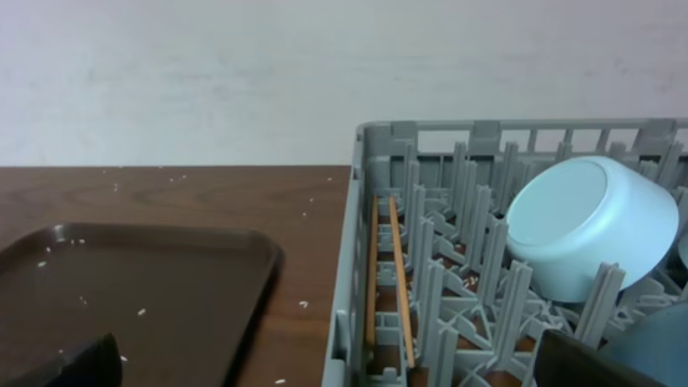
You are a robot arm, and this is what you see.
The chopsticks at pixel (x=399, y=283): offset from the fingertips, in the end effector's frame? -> right 5.8 cm, down 12.6 cm, forward 22.5 cm
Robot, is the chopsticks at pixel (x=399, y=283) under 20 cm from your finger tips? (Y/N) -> N
